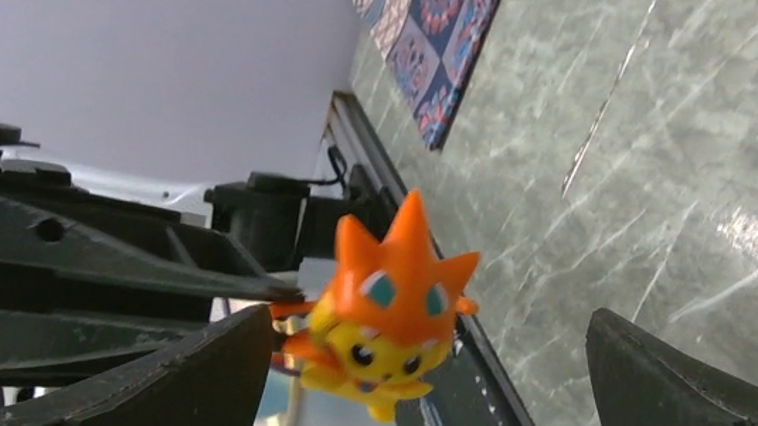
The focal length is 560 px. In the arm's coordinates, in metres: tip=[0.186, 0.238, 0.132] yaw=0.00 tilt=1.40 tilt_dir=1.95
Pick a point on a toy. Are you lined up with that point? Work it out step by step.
Toy: pixel (380, 330)
Where the gripper would land if it went straight down: (425, 318)
Gap right in the picture ≈ 0.011 m (measured in the arm's xy plane; from this camera angle, the point appears left of the landing spot)
Gap up in the picture ≈ -0.006 m
Picture right, in the arm's axes = (cos(yaw), sin(yaw)) = (cos(0.00), sin(0.00)) = (1.000, 0.000)
Picture up, in the arm's axes = (-sin(yaw), cos(yaw)) = (0.000, 1.000)
Move = gap right · picture right + gap up · picture up = 0.011 · (1.000, 0.000) + (-0.006) · (0.000, 1.000) = (0.011, -0.006) m
Goal = tip + move = (0.186, 0.238) + (0.011, -0.006) = (0.197, 0.232) m
Distance to move = √(0.011² + (-0.006)²) = 0.013 m
Lined up (within 0.02 m)? 0.013 < 0.02, so yes
